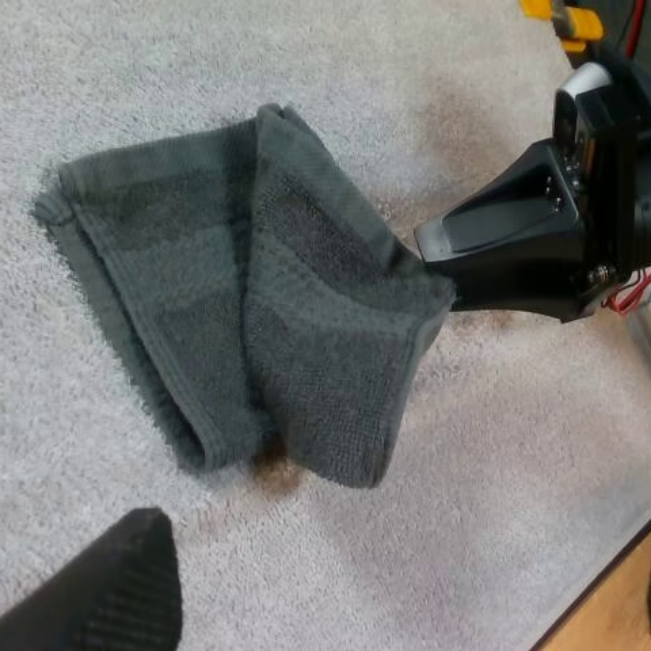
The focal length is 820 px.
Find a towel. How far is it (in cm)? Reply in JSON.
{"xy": [266, 327], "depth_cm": 34.9}
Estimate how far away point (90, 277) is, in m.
0.321
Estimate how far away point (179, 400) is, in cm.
32.5
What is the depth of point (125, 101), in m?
0.358
